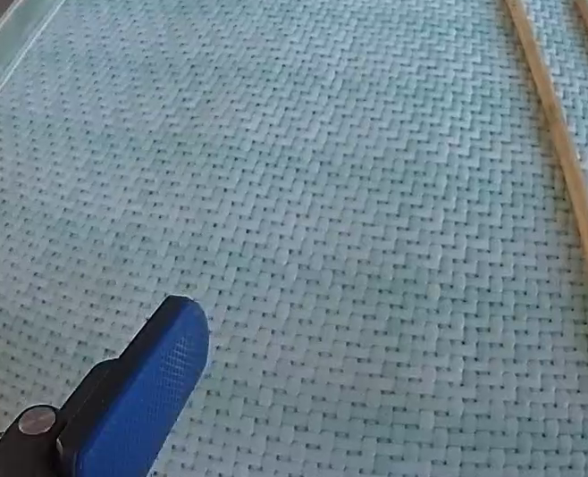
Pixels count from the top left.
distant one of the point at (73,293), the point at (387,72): the point at (387,72)
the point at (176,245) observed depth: 190 millimetres
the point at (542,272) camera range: 166 millimetres
